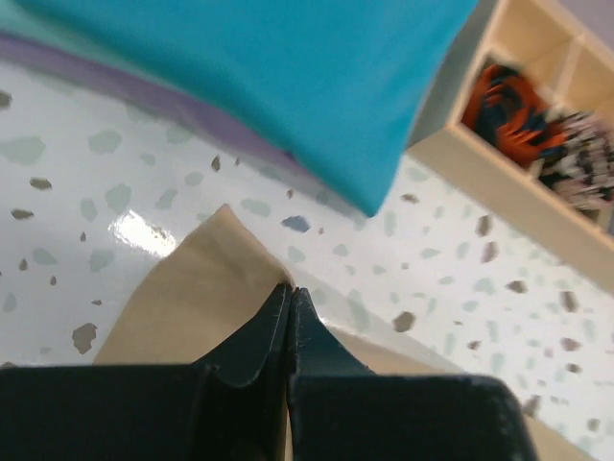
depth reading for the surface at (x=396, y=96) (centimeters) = 24.4
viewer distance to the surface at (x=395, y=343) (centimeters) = 27.7
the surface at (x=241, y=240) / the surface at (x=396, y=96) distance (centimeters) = 14.0
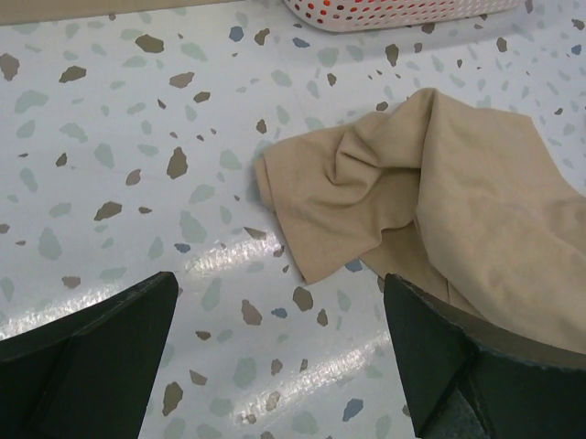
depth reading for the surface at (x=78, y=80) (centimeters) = 26.0
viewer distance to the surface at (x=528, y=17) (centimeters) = 40.4
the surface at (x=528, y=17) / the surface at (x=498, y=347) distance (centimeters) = 47.5
